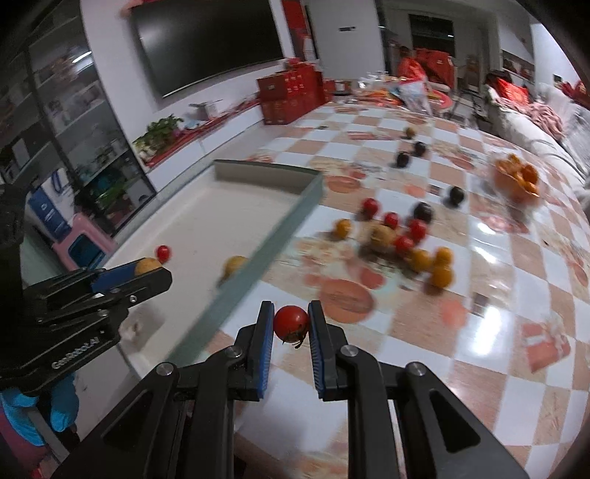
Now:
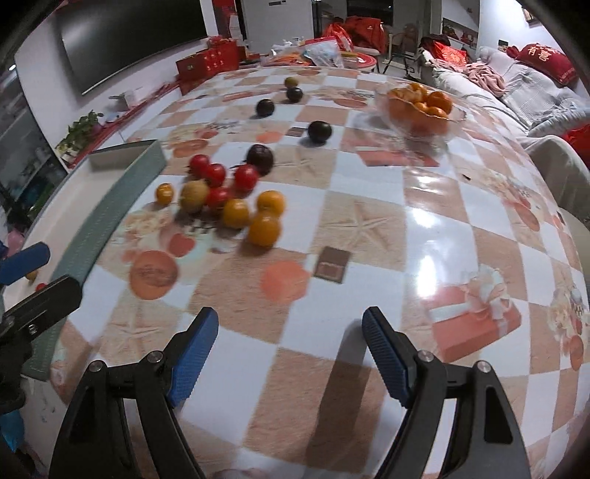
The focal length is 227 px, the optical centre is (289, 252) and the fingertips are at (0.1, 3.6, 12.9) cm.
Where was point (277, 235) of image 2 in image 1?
[450, 281]
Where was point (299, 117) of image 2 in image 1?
[431, 175]
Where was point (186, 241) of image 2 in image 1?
[375, 276]
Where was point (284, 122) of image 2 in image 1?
[419, 177]
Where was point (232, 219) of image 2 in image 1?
[420, 264]
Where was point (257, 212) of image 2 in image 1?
[436, 262]
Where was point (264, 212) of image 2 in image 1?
[443, 263]
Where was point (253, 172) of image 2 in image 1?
[424, 227]
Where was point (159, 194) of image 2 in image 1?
[340, 227]
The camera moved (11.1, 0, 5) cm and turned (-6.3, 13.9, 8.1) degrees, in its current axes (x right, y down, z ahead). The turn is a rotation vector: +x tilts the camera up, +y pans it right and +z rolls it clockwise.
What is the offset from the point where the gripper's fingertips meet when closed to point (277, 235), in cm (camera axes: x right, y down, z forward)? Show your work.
In image 1: (450, 281)
Lens distortion: too large to triangulate
Depth ≈ 14.5 cm
Right of the camera = (x - centre x) · depth / focal length = (277 - 289) · 14.5 / 227 = -0.8 cm
Down from the camera = (y - centre y) · depth / focal length = (235 - 252) · 14.5 / 227 = -1.1 cm
From the fingertips = (right, down, depth) - fingertips = (-0.8, -1.1, 14.5) - (0.1, 3.6, 12.9) = (-0.9, -4.7, 1.6) cm
If I closed now, would that point be between the fingertips? no
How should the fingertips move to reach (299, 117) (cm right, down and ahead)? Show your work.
In image 1: (431, 175)
Lens distortion: too large to triangulate
Depth ≈ 25.9 cm
Right of the camera ≈ 1.3 cm
Down from the camera ≈ -17.6 cm
From the fingertips = (right, down, depth) - fingertips = (1.3, -17.6, 25.9) - (0.1, 3.6, 12.9) = (1.2, -21.2, 13.0) cm
If I closed now, would that point be between the fingertips? no
